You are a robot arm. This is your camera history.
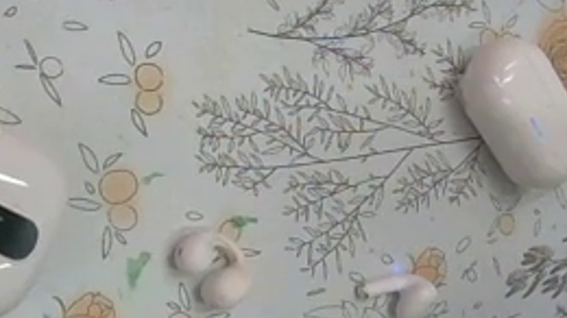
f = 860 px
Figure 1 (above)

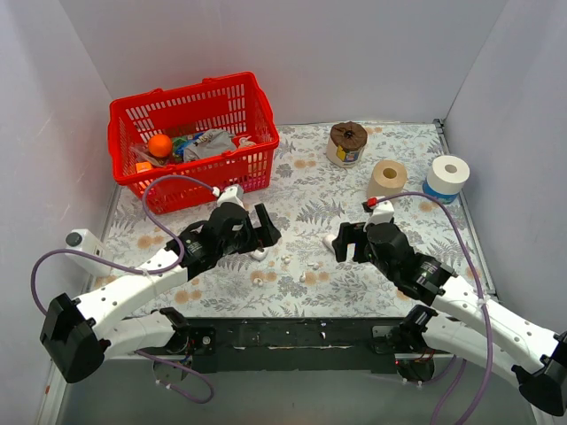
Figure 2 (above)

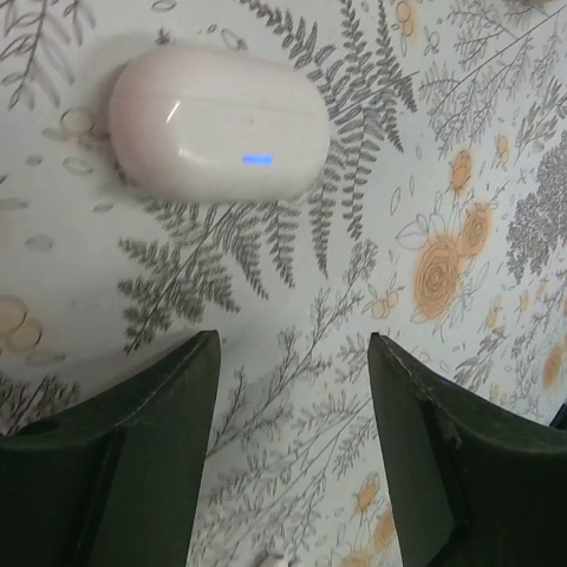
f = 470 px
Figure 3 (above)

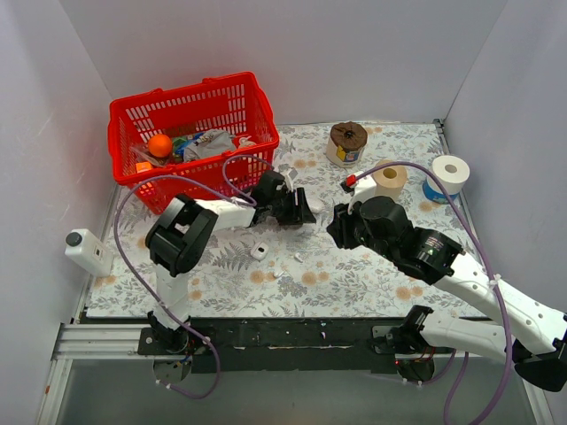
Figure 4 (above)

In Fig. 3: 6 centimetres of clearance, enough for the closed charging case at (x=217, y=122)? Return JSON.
{"answer": true}
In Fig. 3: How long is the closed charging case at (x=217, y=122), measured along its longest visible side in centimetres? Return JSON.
{"answer_cm": 6.3}
